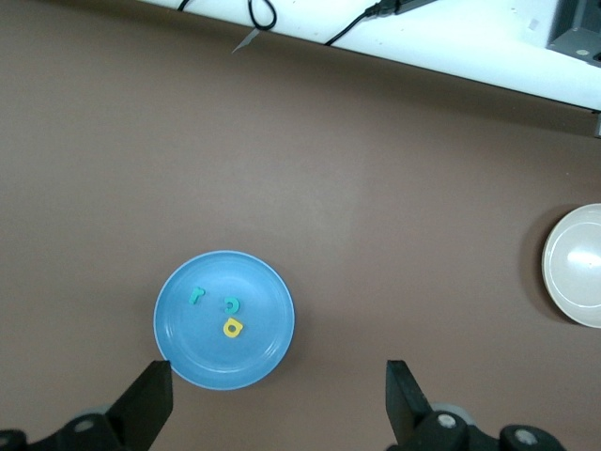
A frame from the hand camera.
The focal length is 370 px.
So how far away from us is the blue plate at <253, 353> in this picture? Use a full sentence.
Along the camera's viewing axis, the blue plate at <253, 353> is 53.8 centimeters out.
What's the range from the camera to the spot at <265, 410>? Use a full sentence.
In this image, the depth of the spot at <265, 410> is roughly 54.3 centimeters.
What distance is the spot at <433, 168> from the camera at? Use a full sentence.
The photo places the spot at <433, 168> at a depth of 57.6 centimeters.
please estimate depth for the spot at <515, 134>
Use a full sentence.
In camera coordinates, the spot at <515, 134> has a depth of 59.0 centimeters.
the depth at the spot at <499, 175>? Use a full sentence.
The estimated depth of the spot at <499, 175> from the camera is 58.5 centimeters.
